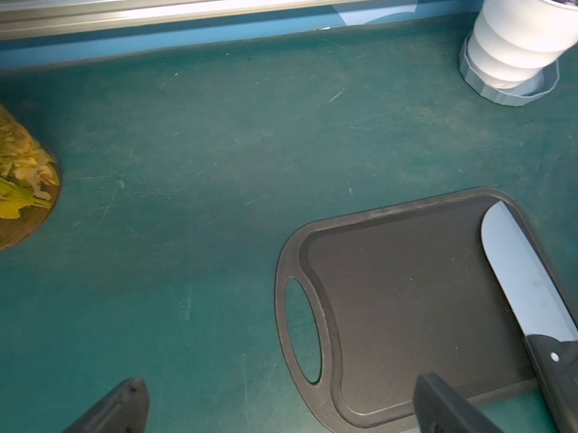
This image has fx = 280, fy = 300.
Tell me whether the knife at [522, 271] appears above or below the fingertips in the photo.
Above
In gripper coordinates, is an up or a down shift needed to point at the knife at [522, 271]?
Down
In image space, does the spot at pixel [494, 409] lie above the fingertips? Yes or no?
No
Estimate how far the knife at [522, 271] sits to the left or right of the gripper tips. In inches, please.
Right: 10.2in
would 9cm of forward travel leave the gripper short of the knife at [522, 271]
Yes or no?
Yes
